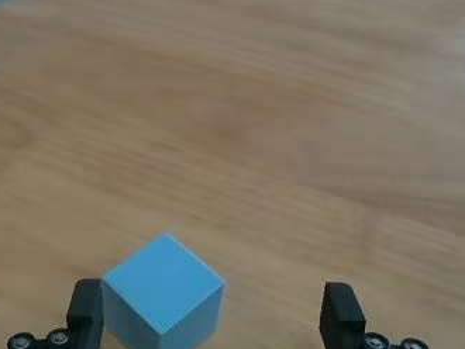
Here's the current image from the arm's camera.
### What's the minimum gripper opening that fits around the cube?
I'd estimate 42 mm.

